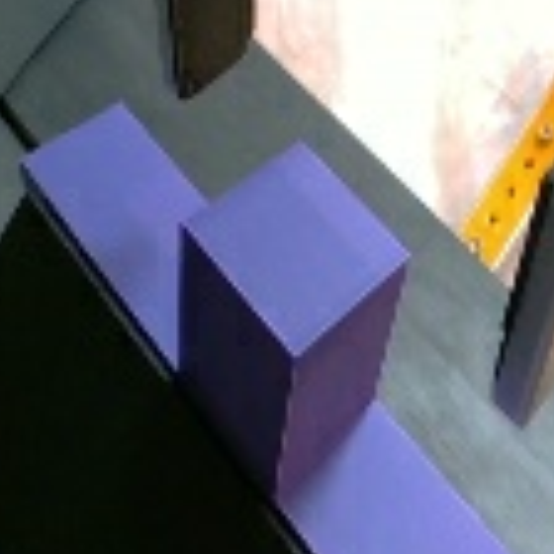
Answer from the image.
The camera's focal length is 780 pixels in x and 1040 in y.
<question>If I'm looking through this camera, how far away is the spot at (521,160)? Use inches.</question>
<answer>22.1 in</answer>
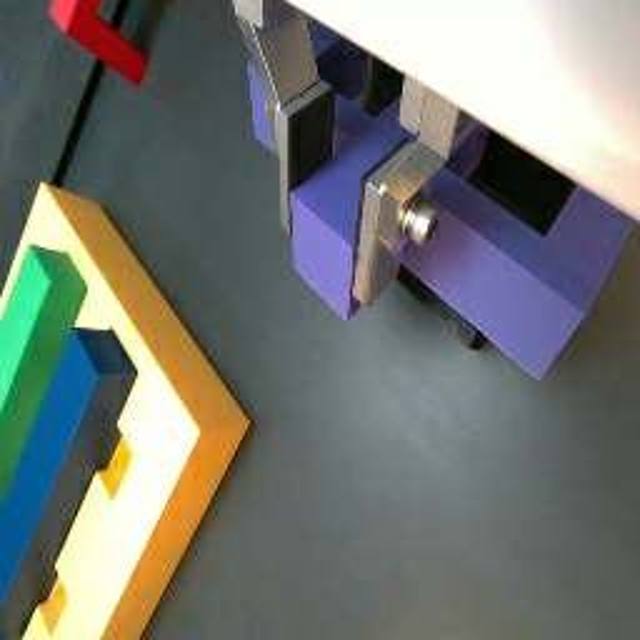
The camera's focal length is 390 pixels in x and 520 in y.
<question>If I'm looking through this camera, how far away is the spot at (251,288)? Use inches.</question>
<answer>11.3 in</answer>
